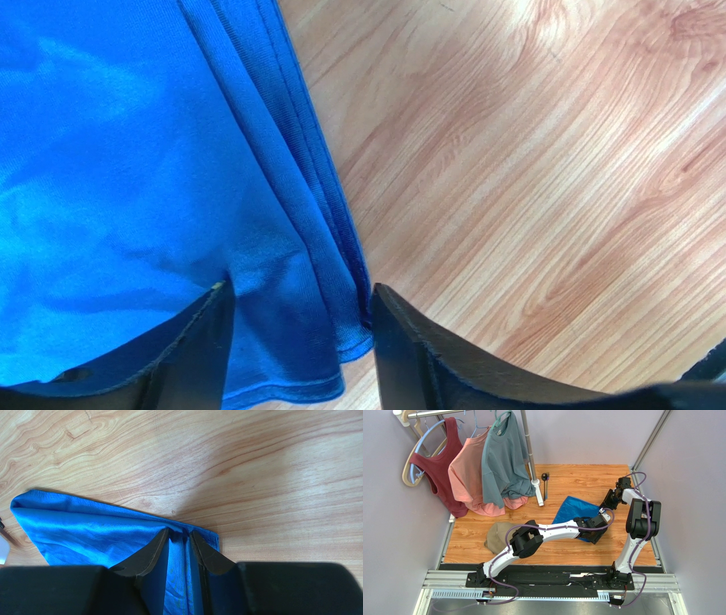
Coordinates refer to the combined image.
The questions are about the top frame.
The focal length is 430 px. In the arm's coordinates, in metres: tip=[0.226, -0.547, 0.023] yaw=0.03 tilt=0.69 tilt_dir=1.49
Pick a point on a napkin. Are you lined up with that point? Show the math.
Napkin: at (72, 176)
Going straight down, the gripper lands at: (302, 291)
Offset right in the image ≈ -0.074 m
Offset up in the image ≈ 0.040 m
Image right, in the arm's axes = (cos(yaw), sin(yaw)) = (cos(0.03), sin(0.03)) = (1.000, 0.030)
Image up, in the arm's axes = (-sin(yaw), cos(yaw)) = (-0.030, 1.000)
Move = offset right × image right + offset up × image up = -0.074 × (1.000, 0.030) + 0.040 × (-0.030, 1.000) = (-0.075, 0.038) m
Goal = tip + move = (0.226, -0.547) + (-0.075, 0.038) = (0.151, -0.509) m
Distance to move = √((-0.075)² + 0.038²) = 0.084 m
Lined up (within 0.02 m)? 0.084 ≥ 0.02, so no
